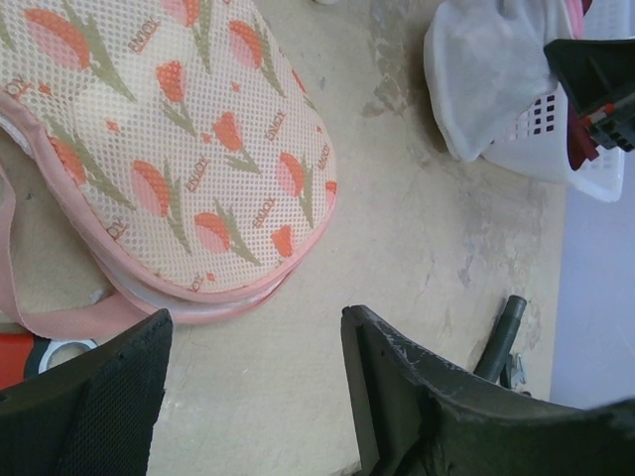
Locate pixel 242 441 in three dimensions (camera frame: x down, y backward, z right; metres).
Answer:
(0.144, -0.295, -0.053)

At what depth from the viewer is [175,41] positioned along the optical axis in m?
0.215

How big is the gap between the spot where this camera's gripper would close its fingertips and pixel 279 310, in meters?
0.173

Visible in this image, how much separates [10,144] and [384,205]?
0.300 m

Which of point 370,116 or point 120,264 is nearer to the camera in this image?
point 120,264

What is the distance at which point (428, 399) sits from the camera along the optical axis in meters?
0.077

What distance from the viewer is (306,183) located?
0.287m

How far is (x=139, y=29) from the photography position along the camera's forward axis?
0.665 feet

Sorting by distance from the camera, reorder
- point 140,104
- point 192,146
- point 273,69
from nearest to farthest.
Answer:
point 140,104 < point 192,146 < point 273,69

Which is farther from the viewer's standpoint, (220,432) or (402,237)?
(402,237)

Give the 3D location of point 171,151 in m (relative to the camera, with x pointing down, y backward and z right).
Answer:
(-0.046, -0.219, -0.077)

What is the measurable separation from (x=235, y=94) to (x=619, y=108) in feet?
0.869

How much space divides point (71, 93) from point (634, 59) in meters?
0.371

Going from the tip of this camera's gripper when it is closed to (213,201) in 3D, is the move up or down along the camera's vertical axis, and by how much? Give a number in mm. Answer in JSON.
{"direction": "up", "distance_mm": 47}

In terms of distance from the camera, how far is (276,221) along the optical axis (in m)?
0.275

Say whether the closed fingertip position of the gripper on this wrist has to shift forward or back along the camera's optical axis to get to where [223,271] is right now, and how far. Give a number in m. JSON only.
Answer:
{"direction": "forward", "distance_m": 0.097}

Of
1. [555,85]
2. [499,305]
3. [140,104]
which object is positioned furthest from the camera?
[499,305]

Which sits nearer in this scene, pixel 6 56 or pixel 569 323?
pixel 6 56

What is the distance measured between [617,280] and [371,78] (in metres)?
0.610

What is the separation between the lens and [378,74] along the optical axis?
0.399 meters

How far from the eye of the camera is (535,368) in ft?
2.297

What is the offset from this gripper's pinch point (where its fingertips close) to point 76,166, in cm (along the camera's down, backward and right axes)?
(-5.7, -2.6, -8.3)

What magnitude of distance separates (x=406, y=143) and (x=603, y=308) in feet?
1.794

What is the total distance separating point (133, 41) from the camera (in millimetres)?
200

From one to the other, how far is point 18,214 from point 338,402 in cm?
28.2

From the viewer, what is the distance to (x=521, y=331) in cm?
65.7

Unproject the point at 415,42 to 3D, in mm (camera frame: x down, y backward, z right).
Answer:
(-199, -441, 98)
